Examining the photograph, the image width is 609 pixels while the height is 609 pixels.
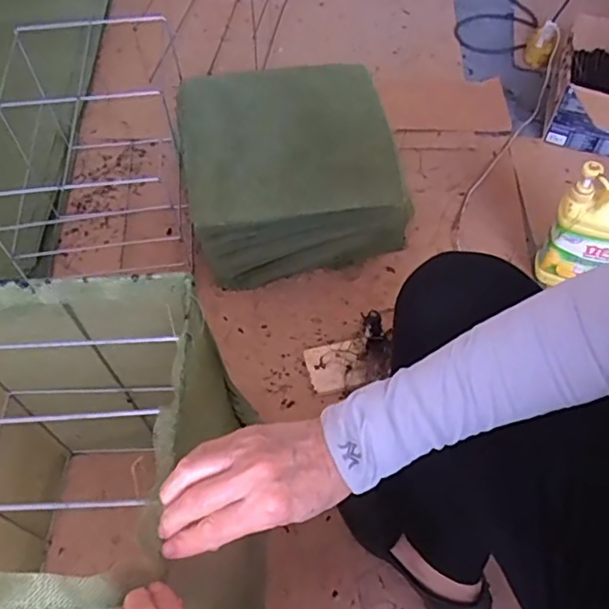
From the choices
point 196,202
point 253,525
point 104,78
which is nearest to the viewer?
point 253,525

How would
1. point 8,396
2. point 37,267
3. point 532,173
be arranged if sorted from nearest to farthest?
point 8,396 → point 37,267 → point 532,173

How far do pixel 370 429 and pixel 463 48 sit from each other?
1319 mm

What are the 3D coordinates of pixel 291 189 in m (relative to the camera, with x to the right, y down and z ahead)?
(-0.020, -0.176, 0.882)

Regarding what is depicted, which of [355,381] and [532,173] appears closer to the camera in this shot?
[355,381]

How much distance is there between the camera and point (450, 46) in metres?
1.435

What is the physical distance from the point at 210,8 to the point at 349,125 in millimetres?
842

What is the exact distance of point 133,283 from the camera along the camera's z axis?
1.719 ft

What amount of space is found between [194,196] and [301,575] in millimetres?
562

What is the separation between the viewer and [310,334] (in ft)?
3.157

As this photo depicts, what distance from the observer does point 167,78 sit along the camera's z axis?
1.349 metres

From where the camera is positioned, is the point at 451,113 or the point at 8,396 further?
the point at 451,113

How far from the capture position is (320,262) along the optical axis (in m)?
1.047

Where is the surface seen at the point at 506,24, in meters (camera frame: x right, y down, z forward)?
(0.515, -0.716, 1.469)

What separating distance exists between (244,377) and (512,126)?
0.798 meters

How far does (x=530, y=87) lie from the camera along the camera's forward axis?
1334 mm

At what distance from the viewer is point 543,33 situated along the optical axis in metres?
1.328

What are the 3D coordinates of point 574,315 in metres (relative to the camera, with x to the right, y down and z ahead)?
(0.166, 0.007, 0.352)

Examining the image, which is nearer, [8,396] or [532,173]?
[8,396]

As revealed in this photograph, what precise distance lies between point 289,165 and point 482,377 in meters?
0.610

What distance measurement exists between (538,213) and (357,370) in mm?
505

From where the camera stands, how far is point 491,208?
1.111 meters

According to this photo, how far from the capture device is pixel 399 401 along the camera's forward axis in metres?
0.390
